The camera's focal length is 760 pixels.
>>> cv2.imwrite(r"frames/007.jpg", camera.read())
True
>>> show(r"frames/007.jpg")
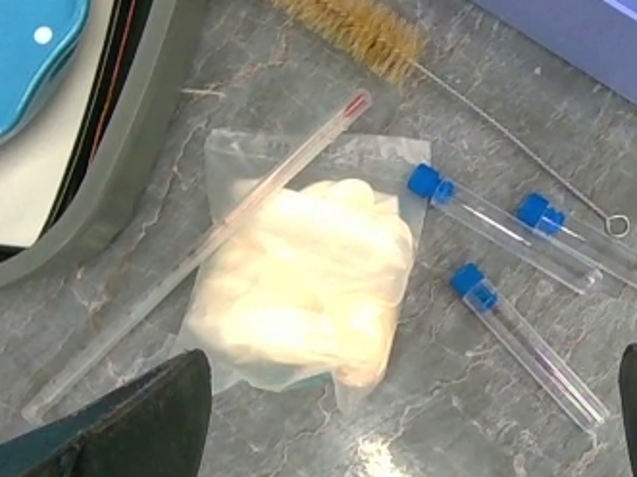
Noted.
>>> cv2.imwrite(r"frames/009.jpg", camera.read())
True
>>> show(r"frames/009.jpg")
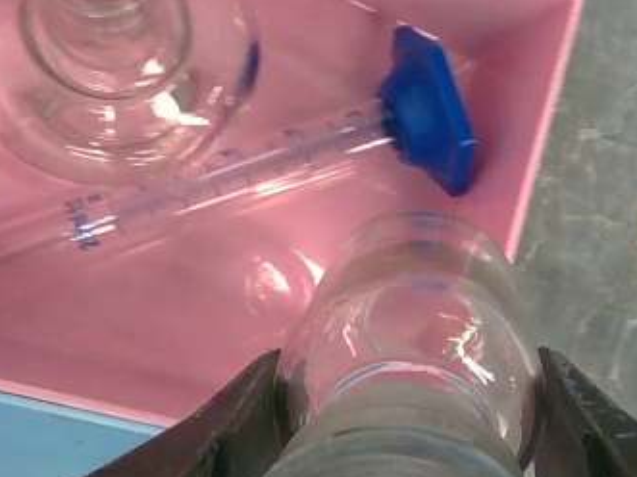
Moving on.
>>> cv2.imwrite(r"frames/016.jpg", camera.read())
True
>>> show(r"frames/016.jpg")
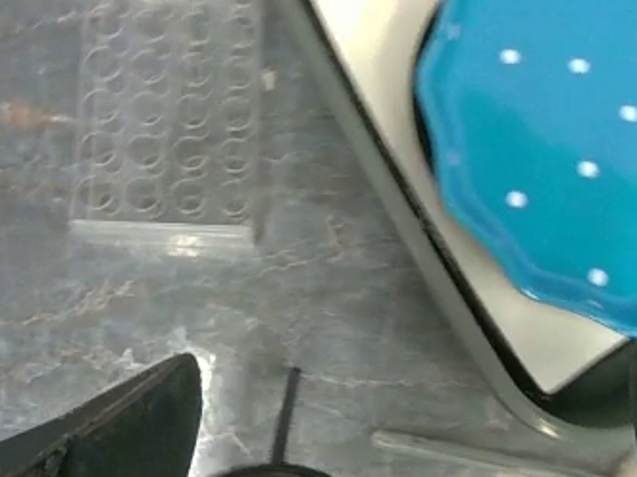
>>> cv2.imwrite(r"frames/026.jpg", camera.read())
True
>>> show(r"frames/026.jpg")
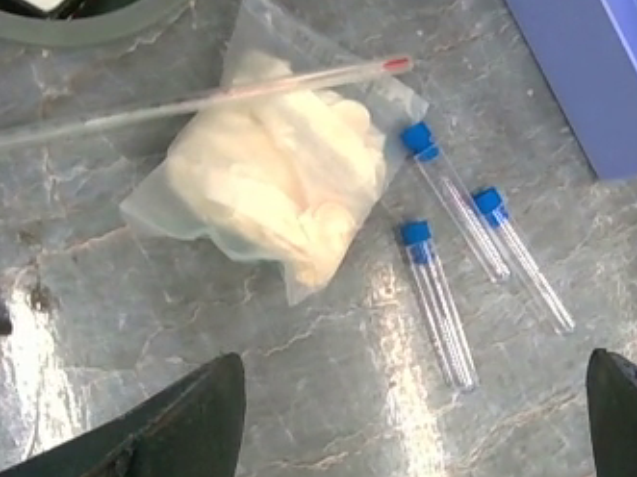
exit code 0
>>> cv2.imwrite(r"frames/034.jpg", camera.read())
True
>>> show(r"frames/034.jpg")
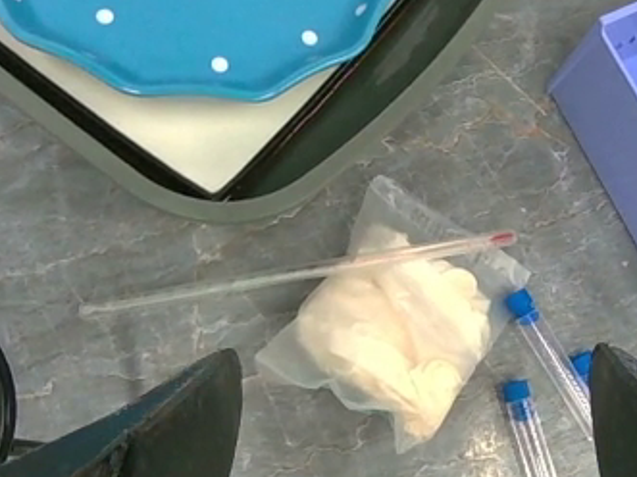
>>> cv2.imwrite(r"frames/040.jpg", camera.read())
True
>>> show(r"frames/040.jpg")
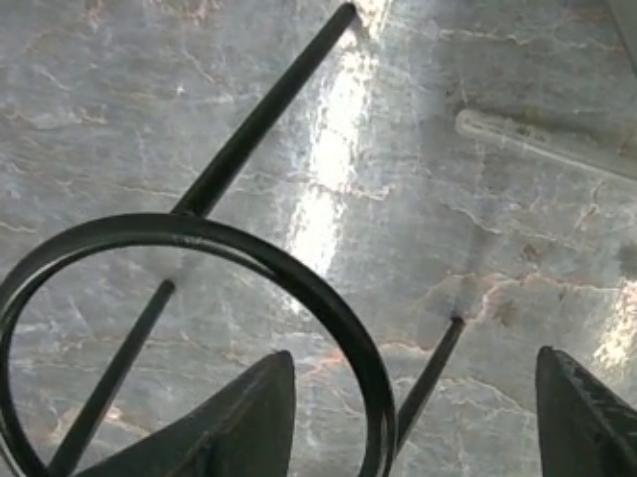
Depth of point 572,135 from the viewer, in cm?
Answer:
Around 23.4 cm
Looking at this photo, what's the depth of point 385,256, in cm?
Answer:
Around 26.3 cm
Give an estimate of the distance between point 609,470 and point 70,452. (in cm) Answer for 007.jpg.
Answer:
Around 24.3 cm
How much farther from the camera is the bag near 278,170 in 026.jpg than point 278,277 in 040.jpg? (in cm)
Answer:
18.1 cm
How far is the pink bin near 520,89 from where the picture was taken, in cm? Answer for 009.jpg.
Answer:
Around 23.2 cm
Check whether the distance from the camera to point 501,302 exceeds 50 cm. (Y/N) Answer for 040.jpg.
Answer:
N
